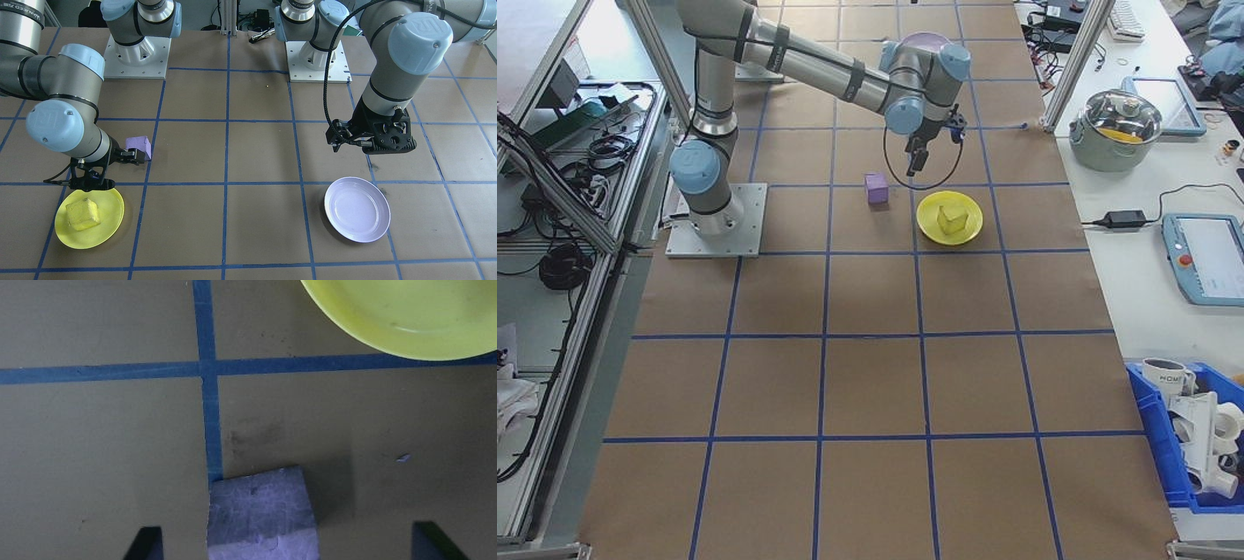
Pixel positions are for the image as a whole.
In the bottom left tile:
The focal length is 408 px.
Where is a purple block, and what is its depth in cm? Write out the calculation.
Location: (266, 531)
Opposite edges: (207, 545), (316, 528)
Size in pixels = √((316 - 207)² + (545 - 528)²) = 110 px
Actual size ≈ 5.9 cm
Distance = focal length · actual size / size in pixels = 408 · 5.9 / 110 = 21.9 cm
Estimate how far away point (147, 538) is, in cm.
13.3
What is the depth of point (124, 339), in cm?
23.4
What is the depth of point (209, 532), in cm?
23.0
